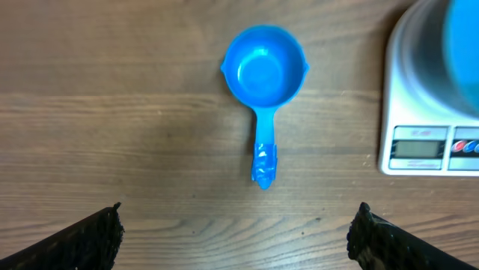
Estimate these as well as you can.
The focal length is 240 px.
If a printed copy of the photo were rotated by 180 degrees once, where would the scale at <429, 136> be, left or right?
left

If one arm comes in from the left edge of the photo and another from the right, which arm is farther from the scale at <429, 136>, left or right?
left

